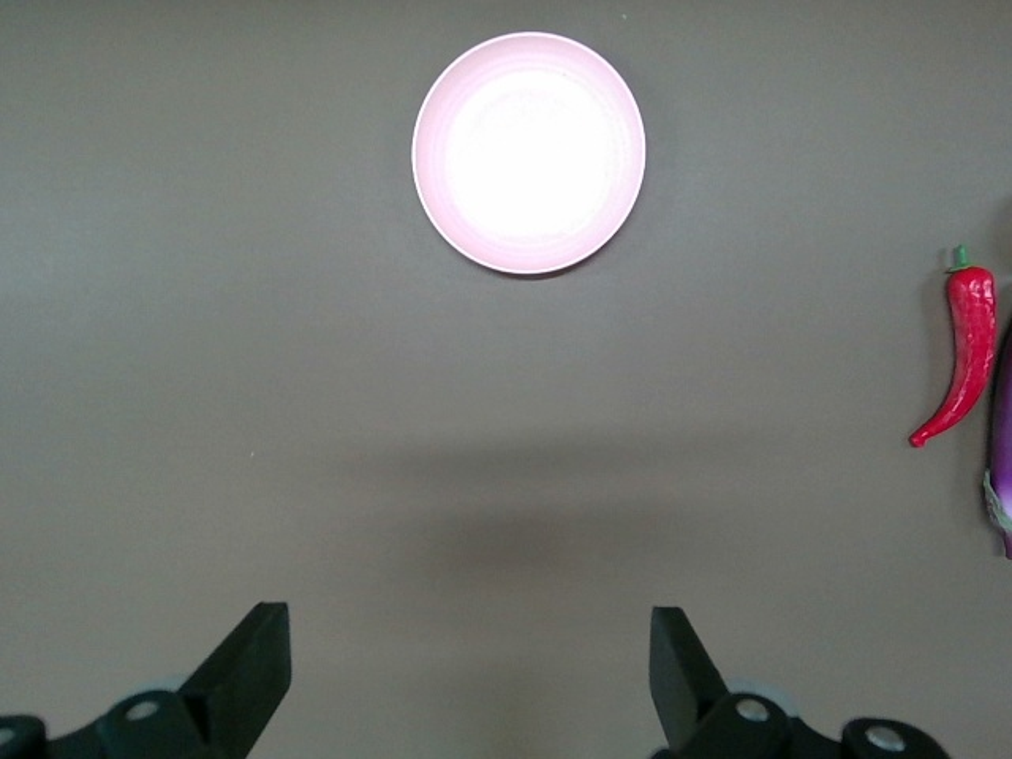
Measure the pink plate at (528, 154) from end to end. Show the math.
Actual span ≈ 19.8 cm
Opposite edges: (528, 32), (528, 274)
Span in the image = 274 − 32 = 242 px
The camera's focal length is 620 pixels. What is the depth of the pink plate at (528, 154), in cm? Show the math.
Distance from the camera = focal length × actual span ÷ span in the image = 620 × 19.8 ÷ 242 = 50.7 cm
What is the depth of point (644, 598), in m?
0.576
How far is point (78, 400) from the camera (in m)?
0.588
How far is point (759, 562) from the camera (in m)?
0.566
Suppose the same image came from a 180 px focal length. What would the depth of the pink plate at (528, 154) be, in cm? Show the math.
Distance from the camera = focal length × actual span ÷ span in the image = 180 × 19.8 ÷ 242 = 14.7 cm
